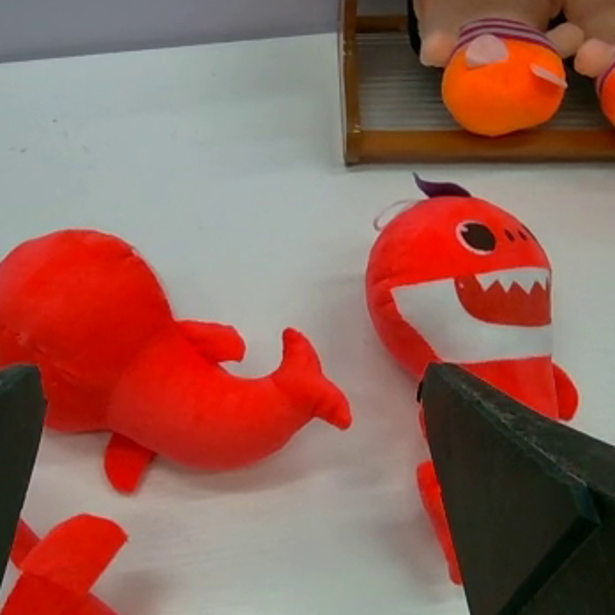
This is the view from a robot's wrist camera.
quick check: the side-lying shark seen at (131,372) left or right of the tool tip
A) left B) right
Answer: A
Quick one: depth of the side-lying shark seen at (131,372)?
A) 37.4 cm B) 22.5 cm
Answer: A
